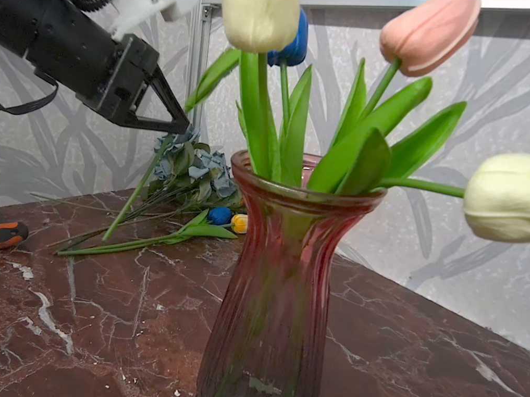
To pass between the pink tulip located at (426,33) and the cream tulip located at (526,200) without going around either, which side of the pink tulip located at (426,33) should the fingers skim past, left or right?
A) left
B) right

B) right

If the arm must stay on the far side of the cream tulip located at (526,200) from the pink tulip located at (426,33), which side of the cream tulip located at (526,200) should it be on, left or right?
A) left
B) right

B) right

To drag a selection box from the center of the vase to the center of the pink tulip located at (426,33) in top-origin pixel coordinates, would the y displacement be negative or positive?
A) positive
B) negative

B) negative

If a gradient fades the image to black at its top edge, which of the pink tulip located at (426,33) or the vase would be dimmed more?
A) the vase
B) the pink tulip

B) the pink tulip

